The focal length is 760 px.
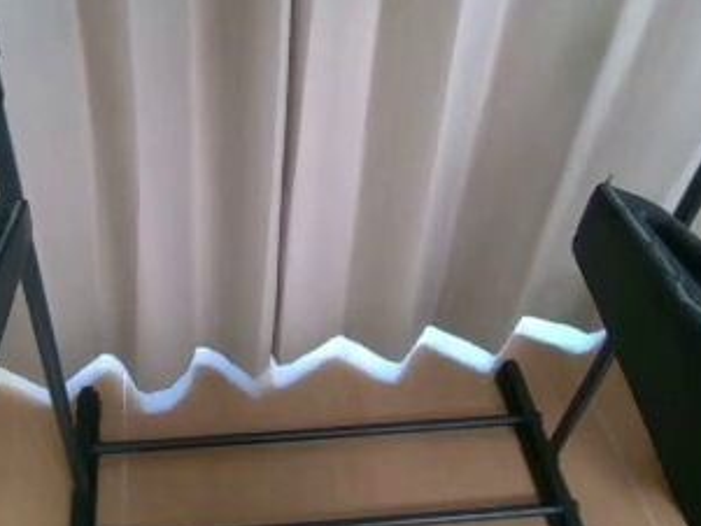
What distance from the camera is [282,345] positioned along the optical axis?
4.383 feet

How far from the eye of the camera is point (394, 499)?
1.273m

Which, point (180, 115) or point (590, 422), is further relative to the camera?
point (590, 422)

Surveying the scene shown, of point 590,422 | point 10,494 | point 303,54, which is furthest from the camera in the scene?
point 590,422

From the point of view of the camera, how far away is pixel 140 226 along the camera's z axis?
1064 millimetres

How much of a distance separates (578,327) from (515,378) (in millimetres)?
199

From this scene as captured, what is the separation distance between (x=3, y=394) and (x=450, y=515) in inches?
31.44

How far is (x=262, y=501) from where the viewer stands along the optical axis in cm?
123.6

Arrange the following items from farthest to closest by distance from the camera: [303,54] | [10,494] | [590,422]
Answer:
[590,422]
[10,494]
[303,54]

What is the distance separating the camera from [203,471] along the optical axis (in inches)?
49.59

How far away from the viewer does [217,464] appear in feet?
4.180

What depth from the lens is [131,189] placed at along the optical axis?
3.352ft

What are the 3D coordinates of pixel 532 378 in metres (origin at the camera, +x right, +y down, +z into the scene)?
(0.332, 0.215, 1.492)

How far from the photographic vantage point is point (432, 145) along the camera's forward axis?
1095 mm

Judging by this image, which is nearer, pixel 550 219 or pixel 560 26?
pixel 560 26

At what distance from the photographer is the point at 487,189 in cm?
125.1

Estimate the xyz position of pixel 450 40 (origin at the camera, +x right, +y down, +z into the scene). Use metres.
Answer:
(0.121, -0.280, 0.978)

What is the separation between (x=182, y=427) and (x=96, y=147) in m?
0.548

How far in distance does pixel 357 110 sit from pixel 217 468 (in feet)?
2.097

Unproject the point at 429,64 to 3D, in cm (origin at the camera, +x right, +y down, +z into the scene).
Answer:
(9.8, -25.9, 101.1)

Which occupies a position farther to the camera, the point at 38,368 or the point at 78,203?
the point at 38,368

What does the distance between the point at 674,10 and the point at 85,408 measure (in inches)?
42.90

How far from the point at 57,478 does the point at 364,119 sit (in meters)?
0.759
